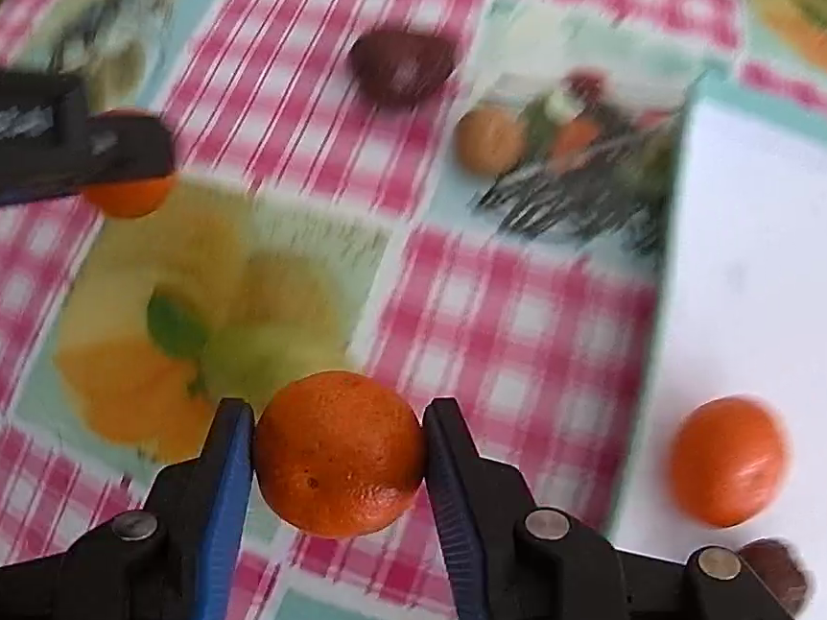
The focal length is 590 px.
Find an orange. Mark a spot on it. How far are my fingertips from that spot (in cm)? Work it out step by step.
Where the fingertips would meet: at (337, 426), depth ~ 12.9 cm
Orange: at (337, 442), depth ~ 10.3 cm
Forward = object depth - fingertip depth = 10.3 - 12.9 = -2.6 cm
Right of the fingertips ~ 0.0 cm
Down from the fingertips ~ -0.4 cm
Total distance = sqrt(forward**2 + right**2 + down**2) = sqrt((-2.6)**2 + 0.0**2 + (-0.4)**2) = 2.6 cm
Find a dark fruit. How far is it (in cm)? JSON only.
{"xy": [774, 563], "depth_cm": 11.5}
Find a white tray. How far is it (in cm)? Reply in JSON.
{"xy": [764, 308], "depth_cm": 16.8}
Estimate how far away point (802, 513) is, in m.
0.14
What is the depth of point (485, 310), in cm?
19.0
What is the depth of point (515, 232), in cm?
19.9
